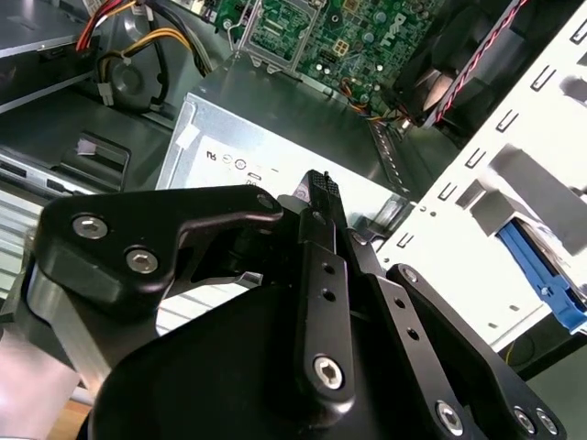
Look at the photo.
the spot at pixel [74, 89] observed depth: 32.9 cm
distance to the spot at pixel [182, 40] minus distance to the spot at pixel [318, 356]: 21.7 cm
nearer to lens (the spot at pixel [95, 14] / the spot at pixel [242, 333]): The spot at pixel [242, 333]
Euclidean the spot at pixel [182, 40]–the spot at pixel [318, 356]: 28.7 cm
